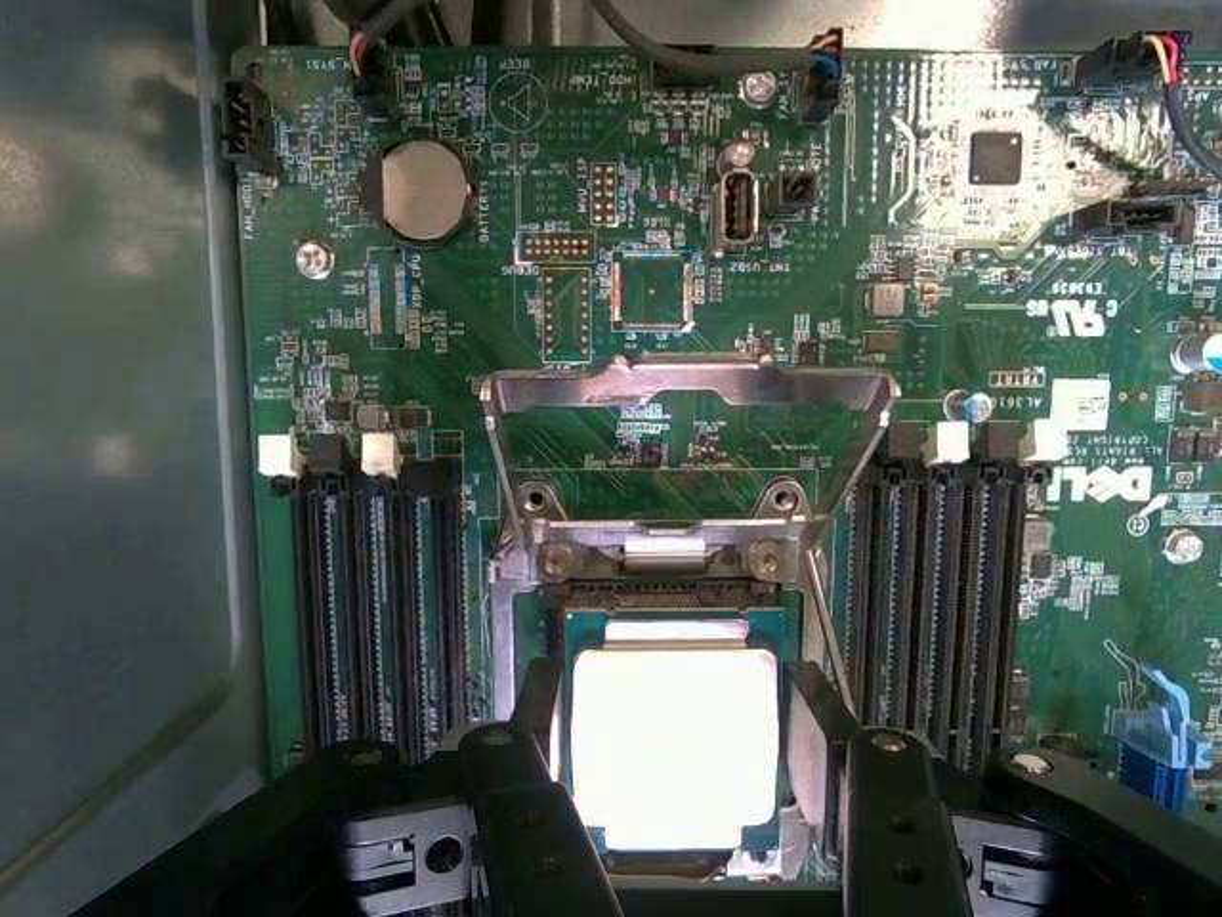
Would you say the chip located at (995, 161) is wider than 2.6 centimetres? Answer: no
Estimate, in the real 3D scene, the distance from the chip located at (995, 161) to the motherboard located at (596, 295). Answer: approximately 9.0 centimetres
